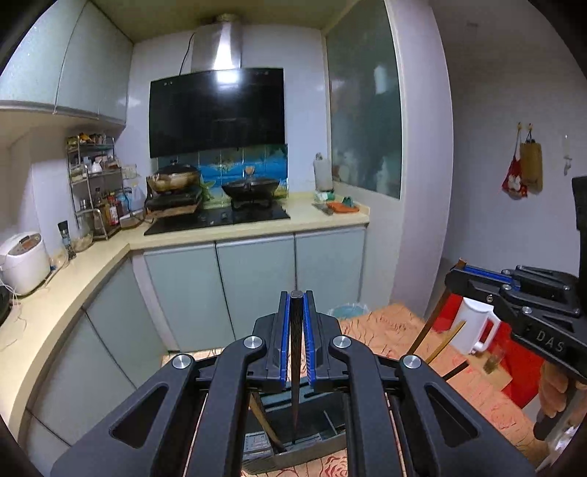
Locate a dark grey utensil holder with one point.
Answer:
(293, 451)

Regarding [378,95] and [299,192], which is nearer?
[378,95]

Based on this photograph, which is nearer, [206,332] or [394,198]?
[394,198]

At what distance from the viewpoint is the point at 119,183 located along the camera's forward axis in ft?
3.757

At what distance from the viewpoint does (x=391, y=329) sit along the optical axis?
50.8cm

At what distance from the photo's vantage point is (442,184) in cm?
83.0

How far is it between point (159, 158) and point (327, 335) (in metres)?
1.561

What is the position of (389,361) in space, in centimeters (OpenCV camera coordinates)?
(3.6, 4.4, 7.1)

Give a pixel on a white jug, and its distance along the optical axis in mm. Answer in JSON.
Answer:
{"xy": [473, 326], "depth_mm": 561}

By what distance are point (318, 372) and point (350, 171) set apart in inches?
52.24

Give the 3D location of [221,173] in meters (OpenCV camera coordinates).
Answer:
(-0.465, -0.458, 1.374)

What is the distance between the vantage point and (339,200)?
137.4cm

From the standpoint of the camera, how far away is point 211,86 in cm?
103.9

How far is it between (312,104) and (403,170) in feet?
3.019

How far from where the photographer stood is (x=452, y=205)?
185.8 cm

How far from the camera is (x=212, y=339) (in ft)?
3.802

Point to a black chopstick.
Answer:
[295,367]

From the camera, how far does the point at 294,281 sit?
1138 mm

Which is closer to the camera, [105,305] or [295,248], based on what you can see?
[105,305]

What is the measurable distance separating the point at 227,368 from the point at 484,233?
7.604 ft

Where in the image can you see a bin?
[347, 312]
